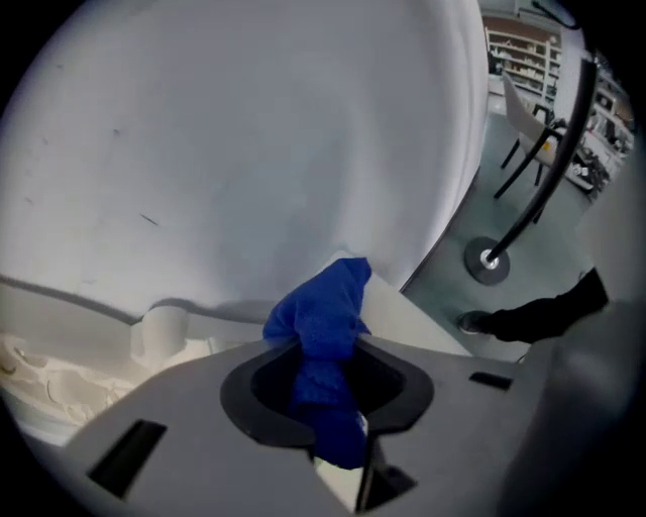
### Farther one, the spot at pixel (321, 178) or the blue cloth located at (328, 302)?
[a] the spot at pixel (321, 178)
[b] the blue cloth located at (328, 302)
a

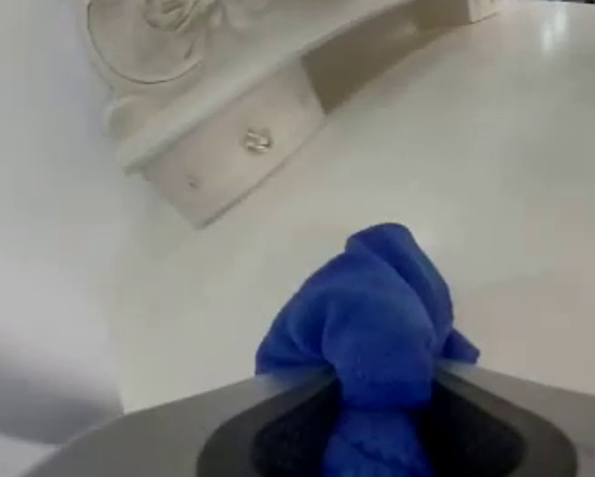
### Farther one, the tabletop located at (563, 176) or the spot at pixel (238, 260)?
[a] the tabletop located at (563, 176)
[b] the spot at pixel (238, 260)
b

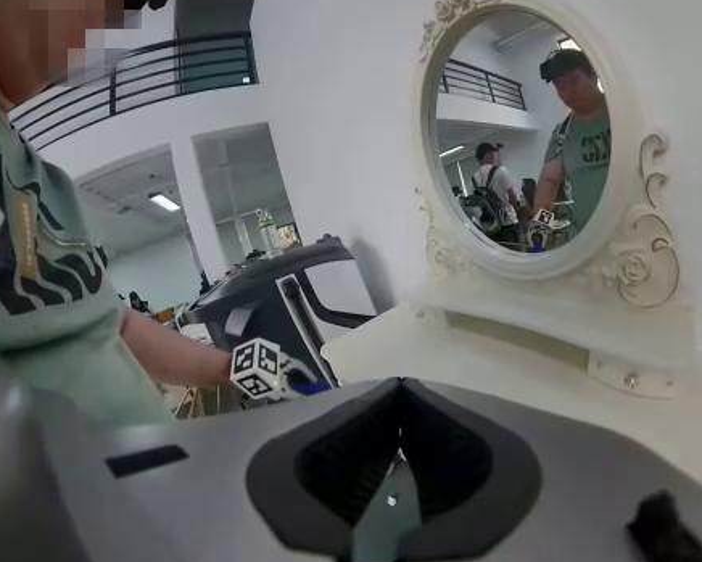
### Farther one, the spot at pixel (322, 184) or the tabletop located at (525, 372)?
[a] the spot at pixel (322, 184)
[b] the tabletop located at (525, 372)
a

